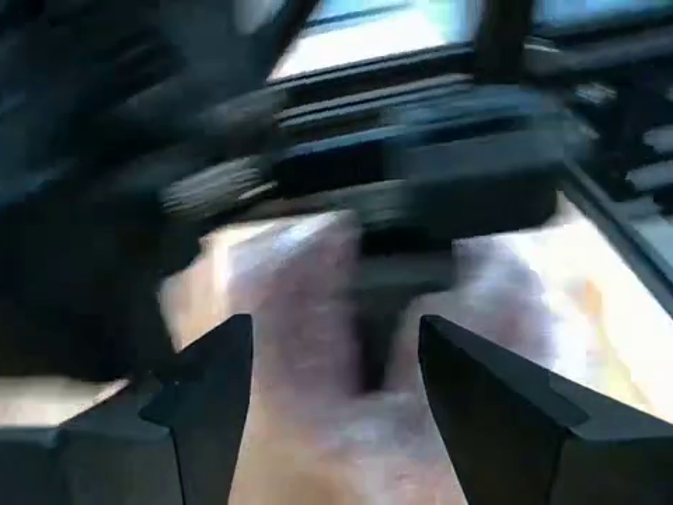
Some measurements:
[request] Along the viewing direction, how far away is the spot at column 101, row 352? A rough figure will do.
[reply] Roughly 0.08 m.
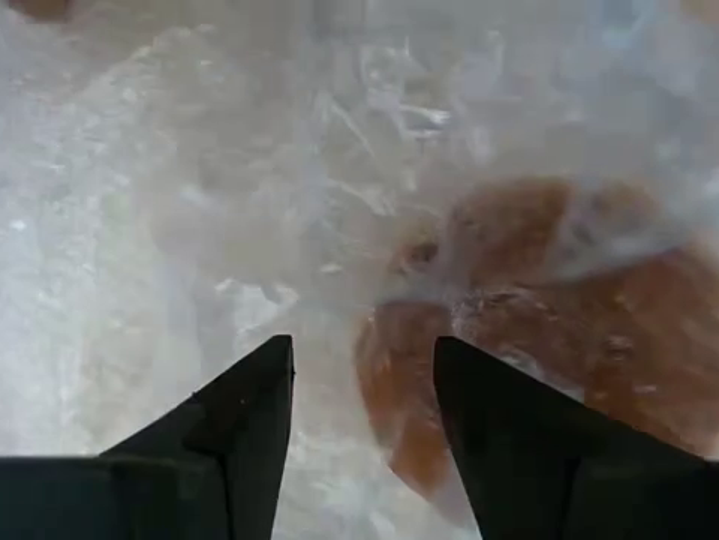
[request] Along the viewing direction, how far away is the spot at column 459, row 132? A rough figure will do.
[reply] Roughly 0.20 m.
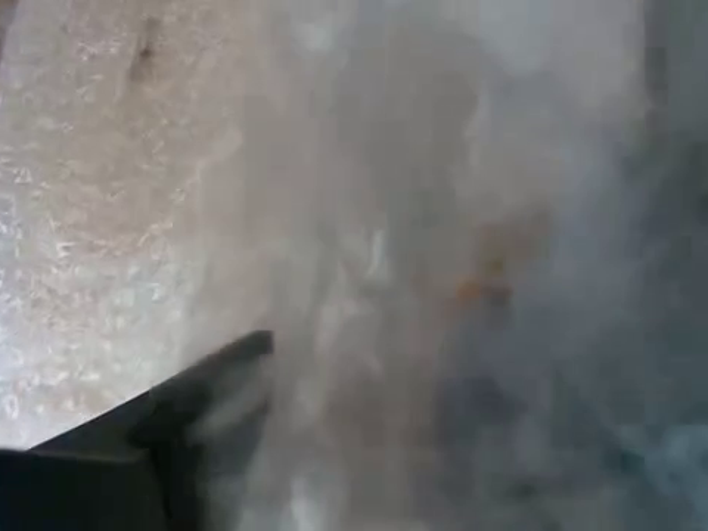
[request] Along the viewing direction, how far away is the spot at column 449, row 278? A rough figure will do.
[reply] Roughly 0.16 m.
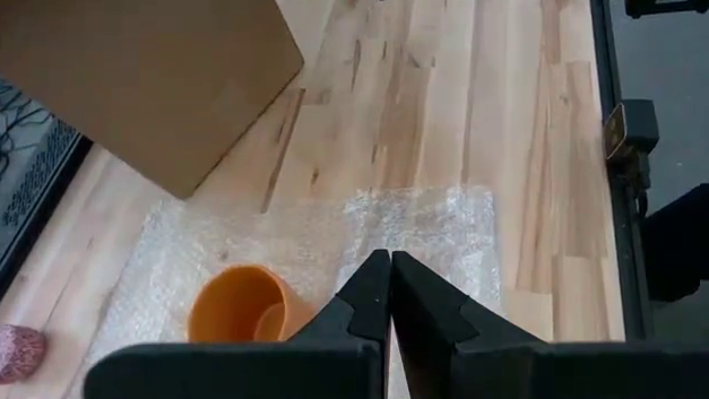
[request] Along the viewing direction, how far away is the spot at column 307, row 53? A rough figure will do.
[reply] Roughly 0.57 m.
